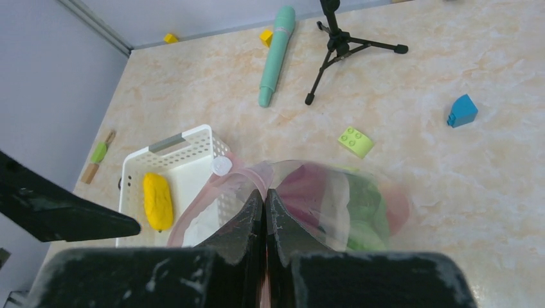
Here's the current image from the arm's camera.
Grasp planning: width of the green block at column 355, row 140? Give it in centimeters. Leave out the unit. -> 3.4
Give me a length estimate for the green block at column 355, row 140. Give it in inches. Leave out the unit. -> 1.9
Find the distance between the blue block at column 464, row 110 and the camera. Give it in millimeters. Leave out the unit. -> 391
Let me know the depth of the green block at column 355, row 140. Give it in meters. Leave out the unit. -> 0.450
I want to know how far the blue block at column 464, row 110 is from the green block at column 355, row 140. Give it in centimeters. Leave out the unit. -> 15.6
